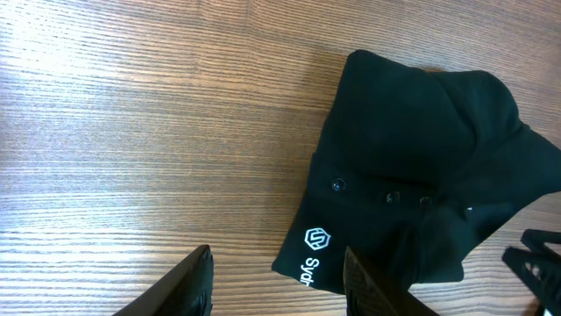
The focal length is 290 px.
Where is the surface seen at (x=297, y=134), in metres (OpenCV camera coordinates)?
(0.015, -0.022, 0.255)

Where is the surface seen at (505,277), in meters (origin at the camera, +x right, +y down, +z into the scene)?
(0.305, 0.162, 0.383)

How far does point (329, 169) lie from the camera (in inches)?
8.95

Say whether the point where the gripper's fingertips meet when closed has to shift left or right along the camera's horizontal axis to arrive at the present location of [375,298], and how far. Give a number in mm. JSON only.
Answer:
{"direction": "right", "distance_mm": 23}

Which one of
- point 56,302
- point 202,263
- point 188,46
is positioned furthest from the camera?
point 56,302

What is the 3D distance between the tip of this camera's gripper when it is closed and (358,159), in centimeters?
15.2

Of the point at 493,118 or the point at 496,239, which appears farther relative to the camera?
the point at 496,239

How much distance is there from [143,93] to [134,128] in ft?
0.09

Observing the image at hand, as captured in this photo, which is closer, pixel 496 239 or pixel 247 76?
pixel 247 76

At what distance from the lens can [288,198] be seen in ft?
0.89

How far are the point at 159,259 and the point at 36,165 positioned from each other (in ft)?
0.40

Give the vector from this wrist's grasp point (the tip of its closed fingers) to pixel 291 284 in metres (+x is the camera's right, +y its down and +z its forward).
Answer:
(0.012, 0.098, 0.202)

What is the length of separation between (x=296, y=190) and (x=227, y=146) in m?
0.08

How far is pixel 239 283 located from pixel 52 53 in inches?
9.65

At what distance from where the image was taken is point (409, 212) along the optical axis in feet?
0.80

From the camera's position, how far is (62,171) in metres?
0.22

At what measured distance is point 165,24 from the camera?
20.7cm

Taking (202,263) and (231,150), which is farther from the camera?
(231,150)

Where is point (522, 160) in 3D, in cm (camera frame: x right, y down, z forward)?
(22.2, 0.1, 25.9)

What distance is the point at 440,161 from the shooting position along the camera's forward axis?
0.24 m

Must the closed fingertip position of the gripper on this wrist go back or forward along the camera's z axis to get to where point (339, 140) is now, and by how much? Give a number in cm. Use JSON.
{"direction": "forward", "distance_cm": 13.0}

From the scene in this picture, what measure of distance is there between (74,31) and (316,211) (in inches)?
8.65

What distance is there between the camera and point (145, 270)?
0.25 metres

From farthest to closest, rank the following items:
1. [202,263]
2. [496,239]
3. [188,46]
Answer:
[496,239] → [188,46] → [202,263]

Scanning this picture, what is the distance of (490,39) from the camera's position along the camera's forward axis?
27.8 centimetres

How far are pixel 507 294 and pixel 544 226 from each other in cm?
10.7

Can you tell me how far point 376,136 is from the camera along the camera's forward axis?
0.22 m
